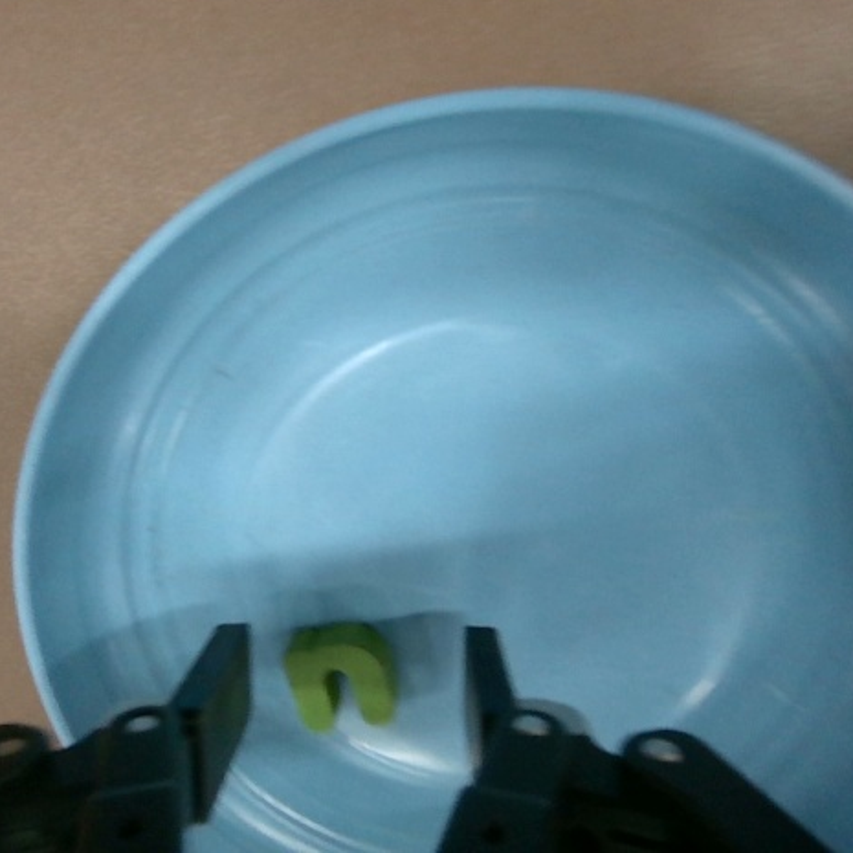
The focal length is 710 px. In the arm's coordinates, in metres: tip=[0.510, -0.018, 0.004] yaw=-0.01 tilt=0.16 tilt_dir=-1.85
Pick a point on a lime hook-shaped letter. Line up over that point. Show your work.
Lime hook-shaped letter: at (340, 672)
Where the gripper would land: (353, 689)
Offset right in the picture ~ -0.004 m
Offset up in the picture ~ 0.001 m
Picture right, in the arm's axes = (cos(yaw), sin(yaw)) = (cos(-0.01), sin(-0.01)) = (1.000, -0.010)
Picture up, in the arm's axes = (-sin(yaw), cos(yaw)) = (0.010, 1.000)
Move = offset right * picture right + offset up * picture up = -0.004 * (1.000, -0.010) + 0.001 * (0.010, 1.000) = (-0.004, 0.001) m
New position = tip + move = (0.510, -0.018) + (-0.004, 0.001) = (0.506, -0.017) m
Distance to move = sqrt((-0.004)**2 + 0.001**2) = 0.004 m
Lined up to begin with (within 0.02 m)? 0.004 < 0.02, so yes
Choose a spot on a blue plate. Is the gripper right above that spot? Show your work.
Blue plate: at (576, 397)
Where the gripper would land: (353, 689)
Offset right in the picture ~ 0.048 m
Offset up in the picture ~ 0.068 m
Picture right, in the arm's axes = (cos(yaw), sin(yaw)) = (cos(-0.01), sin(-0.01)) = (1.000, -0.010)
Picture up, in the arm's axes = (-sin(yaw), cos(yaw)) = (0.010, 1.000)
Move = offset right * picture right + offset up * picture up = 0.048 * (1.000, -0.010) + 0.068 * (0.010, 1.000) = (0.049, 0.068) m
New position = tip + move = (0.510, -0.018) + (0.049, 0.068) = (0.559, 0.050) m
Distance to move = sqrt(0.049**2 + 0.068**2) = 0.084 m
Lined up (within 0.02 m)? 0.084 >= 0.02, so no
